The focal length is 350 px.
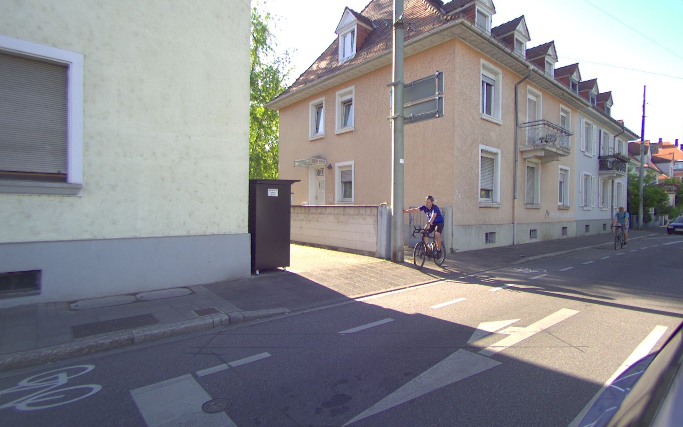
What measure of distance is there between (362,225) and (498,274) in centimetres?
391

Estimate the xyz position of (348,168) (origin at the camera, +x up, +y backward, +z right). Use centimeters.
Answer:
(185, -1659, 52)

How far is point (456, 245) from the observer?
39.6 feet

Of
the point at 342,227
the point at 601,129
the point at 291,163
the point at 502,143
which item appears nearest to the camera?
the point at 342,227

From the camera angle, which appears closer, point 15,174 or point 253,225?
point 15,174

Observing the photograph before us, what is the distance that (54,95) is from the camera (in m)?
5.35

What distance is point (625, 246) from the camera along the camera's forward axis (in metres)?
15.8

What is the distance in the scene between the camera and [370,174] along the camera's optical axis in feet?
49.9

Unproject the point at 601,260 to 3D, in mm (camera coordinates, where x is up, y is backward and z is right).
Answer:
(-1535, -11053, 8268)

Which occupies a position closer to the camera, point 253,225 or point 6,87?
point 6,87

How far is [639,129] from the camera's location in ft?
88.7

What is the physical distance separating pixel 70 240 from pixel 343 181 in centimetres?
1258

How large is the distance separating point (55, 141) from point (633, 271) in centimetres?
1270

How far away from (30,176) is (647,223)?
1725 inches

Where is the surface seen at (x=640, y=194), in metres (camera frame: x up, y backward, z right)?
(1.27, -30.69, 26.38)

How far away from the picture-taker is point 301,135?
63.2 feet

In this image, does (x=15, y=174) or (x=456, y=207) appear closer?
(x=15, y=174)

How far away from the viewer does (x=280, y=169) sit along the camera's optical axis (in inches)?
825

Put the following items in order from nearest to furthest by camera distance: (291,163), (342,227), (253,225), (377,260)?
(253,225) → (377,260) → (342,227) → (291,163)

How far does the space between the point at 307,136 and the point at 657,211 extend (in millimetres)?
39045

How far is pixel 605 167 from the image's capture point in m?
23.4

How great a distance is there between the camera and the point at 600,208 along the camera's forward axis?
76.4ft

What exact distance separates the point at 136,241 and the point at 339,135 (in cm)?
1207
